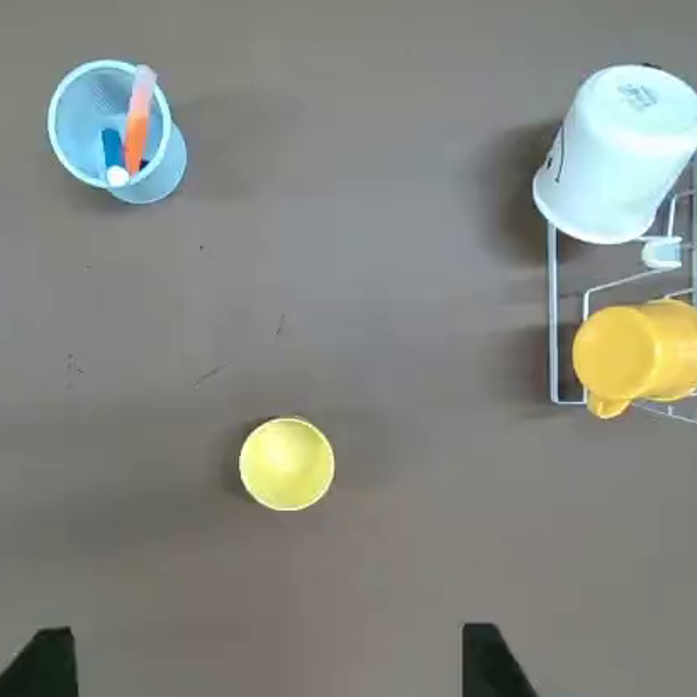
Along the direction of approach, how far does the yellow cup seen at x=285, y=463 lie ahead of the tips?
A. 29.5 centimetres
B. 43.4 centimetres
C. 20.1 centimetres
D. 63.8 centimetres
B. 43.4 centimetres

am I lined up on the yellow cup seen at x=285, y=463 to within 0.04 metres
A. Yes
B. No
B. No

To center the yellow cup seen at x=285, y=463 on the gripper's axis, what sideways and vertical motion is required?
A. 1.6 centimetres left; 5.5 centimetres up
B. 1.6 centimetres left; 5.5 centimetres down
B. 1.6 centimetres left; 5.5 centimetres down

